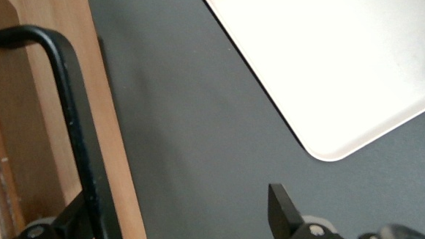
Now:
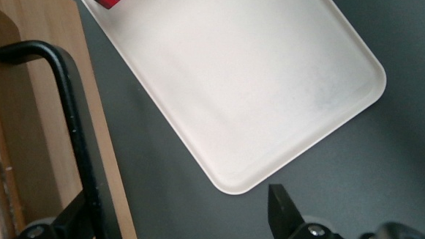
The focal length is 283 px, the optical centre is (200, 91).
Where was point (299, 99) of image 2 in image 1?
[405, 65]
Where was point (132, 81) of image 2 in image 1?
[222, 41]
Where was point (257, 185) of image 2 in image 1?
[350, 154]
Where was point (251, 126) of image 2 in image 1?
[349, 92]
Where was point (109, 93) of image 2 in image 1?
[197, 53]
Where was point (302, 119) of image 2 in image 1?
[406, 86]
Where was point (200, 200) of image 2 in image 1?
[288, 166]
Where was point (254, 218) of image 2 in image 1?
[344, 187]
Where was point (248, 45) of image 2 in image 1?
[352, 5]
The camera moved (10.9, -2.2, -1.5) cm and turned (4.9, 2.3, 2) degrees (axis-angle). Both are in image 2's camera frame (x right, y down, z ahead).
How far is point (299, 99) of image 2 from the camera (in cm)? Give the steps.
Match in image 1: (405, 65)
Lens distortion: small
With the camera's turn undone = (405, 65) rotated by (-4.9, -2.3, -2) degrees = (387, 83)
Parallax in x = 387 − 299 = 88 px
Pixels from centre = 387 − 200 = 187 px
Depth = (focal length × move right − pixels from centre × move ahead) / parallax = (283 × 10.9 − 187 × (-1.5)) / 88 = (3084.7 − (-280.5)) / 88 = 3365.2 / 88 = 38.2 cm
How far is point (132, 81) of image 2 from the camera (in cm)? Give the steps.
Match in image 1: (222, 41)
Lens distortion: small
With the camera's turn undone = (222, 41) rotated by (-4.9, -2.3, -2) degrees = (209, 65)
Parallax in x = 209 − 132 = 77 px
Pixels from centre = 209 − 200 = 9 px
Depth = (focal length × move right − pixels from centre × move ahead) / parallax = (283 × 10.9 − 9 × (-1.5)) / 77 = (3084.7 − (-13.5)) / 77 = 3098.2 / 77 = 40.2 cm
